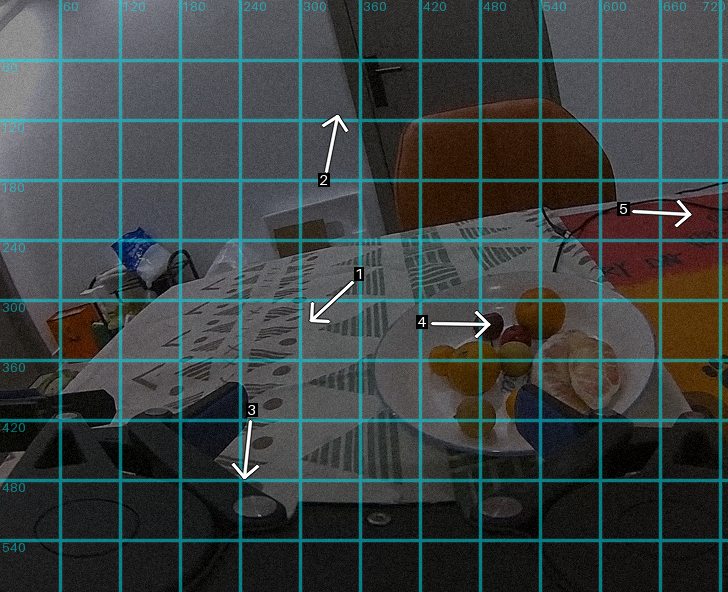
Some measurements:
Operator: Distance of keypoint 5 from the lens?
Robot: The picture puts keypoint 5 at a depth of 464 millimeters.
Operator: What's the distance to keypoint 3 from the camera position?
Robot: Seen from the camera, keypoint 3 lies at a depth of 280 millimeters.
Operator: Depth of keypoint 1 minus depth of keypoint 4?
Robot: With keypoint 4 set to zero depth, keypoint 1 sits at 124 millimeters.
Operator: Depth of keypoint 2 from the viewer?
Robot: The distance from the camera to keypoint 2 is 1676 millimeters.
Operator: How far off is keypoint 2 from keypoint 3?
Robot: The vector from keypoint 3 to keypoint 2 has a length of 1663 millimeters.
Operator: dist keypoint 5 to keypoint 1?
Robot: The direct distance between keypoint 5 and keypoint 1 works out to 549 millimeters.
